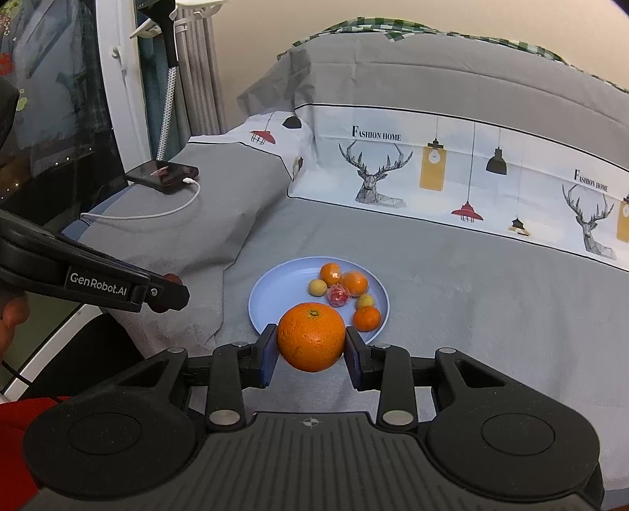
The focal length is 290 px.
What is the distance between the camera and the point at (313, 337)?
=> approx. 12.7 cm
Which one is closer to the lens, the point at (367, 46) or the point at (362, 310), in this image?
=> the point at (362, 310)
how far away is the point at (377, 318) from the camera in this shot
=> approx. 38.2 cm
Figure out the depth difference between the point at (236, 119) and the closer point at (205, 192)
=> approx. 63.1 cm
